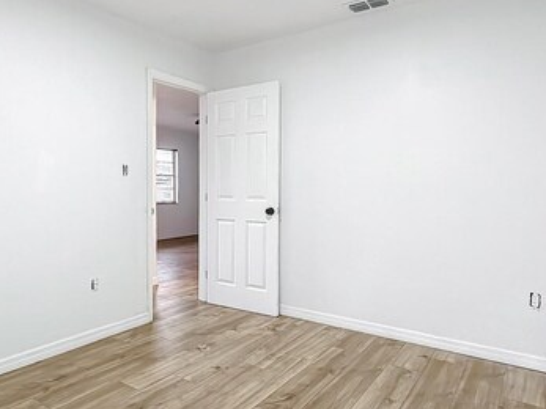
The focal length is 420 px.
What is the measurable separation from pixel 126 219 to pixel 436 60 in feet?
8.80

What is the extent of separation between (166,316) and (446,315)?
225 cm

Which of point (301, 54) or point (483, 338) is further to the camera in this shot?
point (301, 54)

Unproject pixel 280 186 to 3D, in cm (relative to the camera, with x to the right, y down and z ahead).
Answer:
(3, -18, 399)

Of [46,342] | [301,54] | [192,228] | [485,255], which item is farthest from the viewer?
[192,228]

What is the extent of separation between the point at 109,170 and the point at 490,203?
2764mm

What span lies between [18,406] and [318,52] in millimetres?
3443

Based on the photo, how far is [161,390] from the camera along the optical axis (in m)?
2.39

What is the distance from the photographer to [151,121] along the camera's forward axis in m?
3.56

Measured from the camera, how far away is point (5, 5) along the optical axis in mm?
2348

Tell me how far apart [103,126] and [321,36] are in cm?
205

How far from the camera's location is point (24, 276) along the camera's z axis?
2.53 metres

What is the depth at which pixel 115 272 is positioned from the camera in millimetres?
3245

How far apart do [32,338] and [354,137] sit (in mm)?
2897

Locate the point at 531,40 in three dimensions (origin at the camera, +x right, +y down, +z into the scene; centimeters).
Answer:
(163, -108, 306)

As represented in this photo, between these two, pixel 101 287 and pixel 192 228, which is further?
pixel 192 228

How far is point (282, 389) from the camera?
256 centimetres

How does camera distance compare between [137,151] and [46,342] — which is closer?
[46,342]

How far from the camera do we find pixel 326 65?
148 inches

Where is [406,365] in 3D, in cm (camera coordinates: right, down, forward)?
(84, 106, 304)

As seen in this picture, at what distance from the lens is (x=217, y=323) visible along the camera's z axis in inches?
144

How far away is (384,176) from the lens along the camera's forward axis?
139 inches

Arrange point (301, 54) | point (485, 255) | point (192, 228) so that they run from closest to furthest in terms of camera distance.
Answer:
point (485, 255) → point (301, 54) → point (192, 228)
